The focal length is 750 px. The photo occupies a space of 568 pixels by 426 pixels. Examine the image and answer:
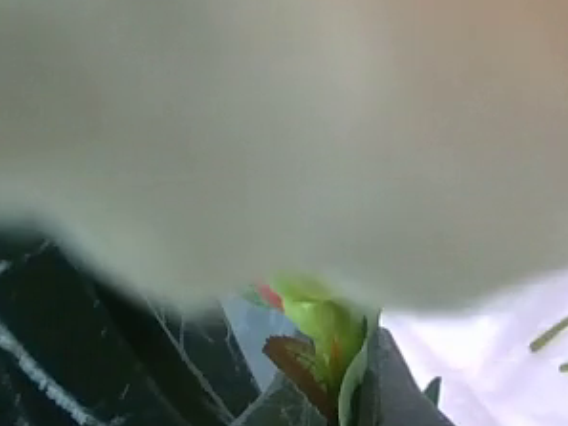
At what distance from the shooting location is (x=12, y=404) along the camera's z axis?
174 mm

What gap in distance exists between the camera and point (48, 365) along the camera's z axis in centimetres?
16.1

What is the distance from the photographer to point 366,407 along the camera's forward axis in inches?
3.89

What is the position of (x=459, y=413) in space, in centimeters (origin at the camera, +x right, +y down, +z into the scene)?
(11.5, 13.2, 47.7)

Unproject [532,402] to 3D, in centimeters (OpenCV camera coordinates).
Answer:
(15.3, 11.7, 44.5)

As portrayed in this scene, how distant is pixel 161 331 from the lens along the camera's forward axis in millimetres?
180

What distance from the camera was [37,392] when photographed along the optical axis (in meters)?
0.17

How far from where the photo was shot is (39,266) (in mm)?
161

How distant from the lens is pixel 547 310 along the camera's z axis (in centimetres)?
45.8

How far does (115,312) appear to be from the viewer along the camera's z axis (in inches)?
6.77

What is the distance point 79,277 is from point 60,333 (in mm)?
12

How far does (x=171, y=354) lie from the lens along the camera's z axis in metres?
0.18

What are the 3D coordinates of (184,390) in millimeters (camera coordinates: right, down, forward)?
(-24, 43, 181)
